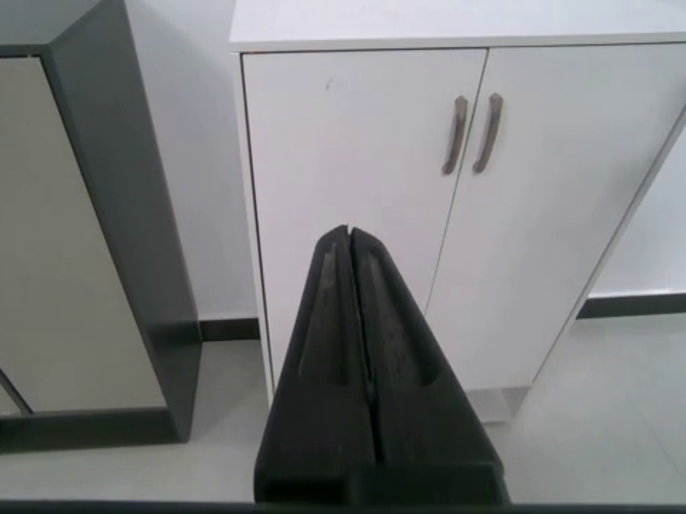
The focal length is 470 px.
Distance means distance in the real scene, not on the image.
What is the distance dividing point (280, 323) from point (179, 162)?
0.334 m

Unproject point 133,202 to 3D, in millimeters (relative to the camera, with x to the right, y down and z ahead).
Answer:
(-291, -76, 628)

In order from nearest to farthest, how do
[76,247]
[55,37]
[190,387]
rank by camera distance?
1. [55,37]
2. [76,247]
3. [190,387]

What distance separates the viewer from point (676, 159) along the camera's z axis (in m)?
0.912

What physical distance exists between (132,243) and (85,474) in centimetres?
49.6

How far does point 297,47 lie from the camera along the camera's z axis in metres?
0.436

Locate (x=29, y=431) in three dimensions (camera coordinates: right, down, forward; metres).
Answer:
(-0.590, 0.329, 0.827)

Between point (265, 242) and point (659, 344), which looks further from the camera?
point (659, 344)

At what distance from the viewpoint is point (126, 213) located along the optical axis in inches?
23.65

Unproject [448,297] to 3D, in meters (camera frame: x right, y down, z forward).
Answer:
(0.152, 0.060, 0.692)

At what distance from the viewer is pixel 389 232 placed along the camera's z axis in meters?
0.593

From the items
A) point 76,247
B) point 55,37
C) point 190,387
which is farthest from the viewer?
point 190,387

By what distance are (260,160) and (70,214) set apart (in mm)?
231

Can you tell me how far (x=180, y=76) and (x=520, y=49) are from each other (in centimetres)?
47.8

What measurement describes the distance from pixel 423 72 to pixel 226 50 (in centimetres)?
34.2

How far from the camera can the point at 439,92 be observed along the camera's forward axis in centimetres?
48.5

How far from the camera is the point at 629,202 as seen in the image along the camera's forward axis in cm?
61.4

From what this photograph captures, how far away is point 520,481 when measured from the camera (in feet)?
2.865

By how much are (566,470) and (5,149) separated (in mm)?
1027

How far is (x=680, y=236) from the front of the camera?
41.48 inches

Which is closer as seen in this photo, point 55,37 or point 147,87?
point 55,37

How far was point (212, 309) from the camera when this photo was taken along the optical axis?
0.998 meters
